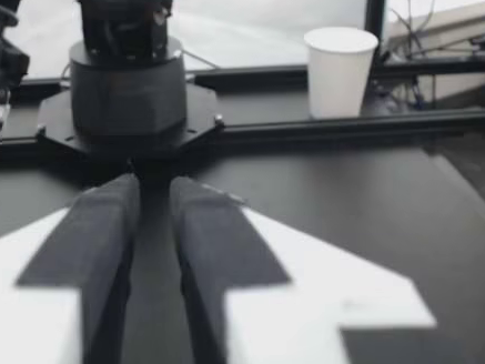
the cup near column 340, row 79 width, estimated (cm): 6.2
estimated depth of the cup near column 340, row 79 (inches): 28.9
